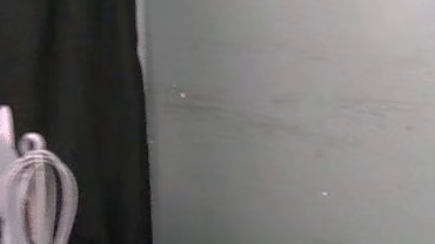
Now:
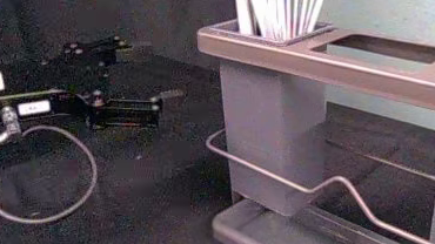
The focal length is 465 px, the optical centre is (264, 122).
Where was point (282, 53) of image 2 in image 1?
out of view
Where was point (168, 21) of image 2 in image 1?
hidden
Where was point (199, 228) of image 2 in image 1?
out of view
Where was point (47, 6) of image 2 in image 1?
out of view
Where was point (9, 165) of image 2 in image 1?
out of view
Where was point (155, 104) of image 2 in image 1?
out of view
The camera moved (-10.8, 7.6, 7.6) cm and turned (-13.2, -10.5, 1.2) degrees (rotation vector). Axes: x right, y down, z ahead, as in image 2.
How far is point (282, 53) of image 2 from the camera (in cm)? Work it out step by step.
In image 1: out of view, so can't triangulate
Depth ≈ 24.8 cm
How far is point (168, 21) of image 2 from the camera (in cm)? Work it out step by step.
In image 1: hidden, so can't triangulate
Depth ≈ 87.7 cm
